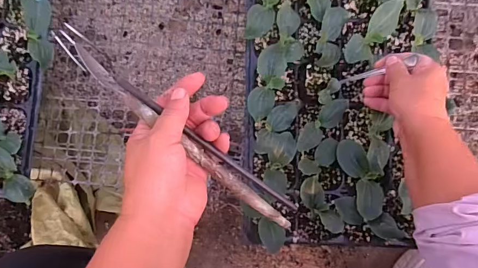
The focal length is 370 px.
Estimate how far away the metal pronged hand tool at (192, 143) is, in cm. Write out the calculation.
Edge pixels: (51, 31), (291, 223)
Actual size across the line of sight ≈ 25.7 cm
Apparent size = √((291 − 51)² + (223 − 31)²) = 307 px
Distance = focal length × actual size / apparent size = 370 × 25.7 / 307 = 31.0 cm
